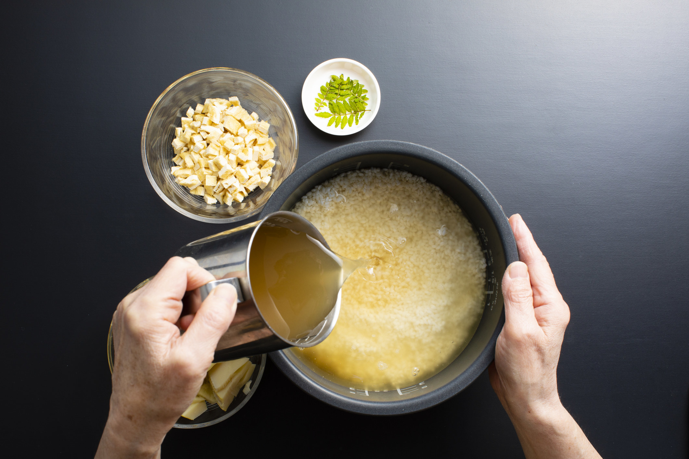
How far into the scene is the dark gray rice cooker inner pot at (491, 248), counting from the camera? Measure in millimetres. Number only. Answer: 392
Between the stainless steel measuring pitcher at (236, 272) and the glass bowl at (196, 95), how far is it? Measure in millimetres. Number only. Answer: 251
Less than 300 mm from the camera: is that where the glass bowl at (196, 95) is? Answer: No
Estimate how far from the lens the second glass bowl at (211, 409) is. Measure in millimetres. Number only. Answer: 435
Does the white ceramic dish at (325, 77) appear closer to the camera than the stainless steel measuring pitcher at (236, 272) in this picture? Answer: No
